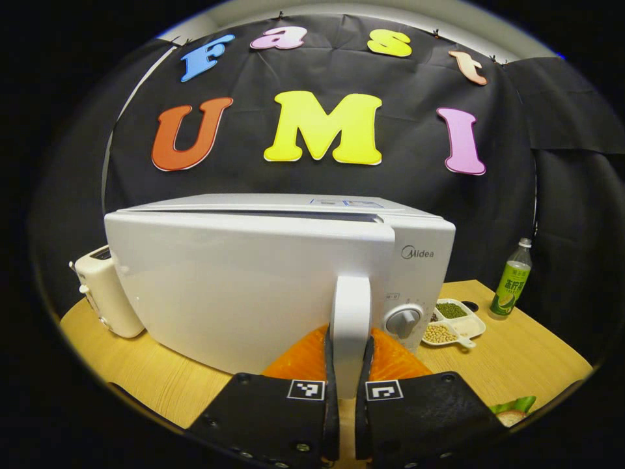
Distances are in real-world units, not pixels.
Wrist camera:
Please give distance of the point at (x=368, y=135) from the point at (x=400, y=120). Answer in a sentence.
My estimate is 5.1 inches.
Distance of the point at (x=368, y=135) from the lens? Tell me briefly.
Looks like 21.6 inches.
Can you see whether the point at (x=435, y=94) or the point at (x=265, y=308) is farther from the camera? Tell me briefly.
the point at (x=435, y=94)
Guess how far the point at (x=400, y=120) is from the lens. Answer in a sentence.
I'd estimate 20.7 inches.
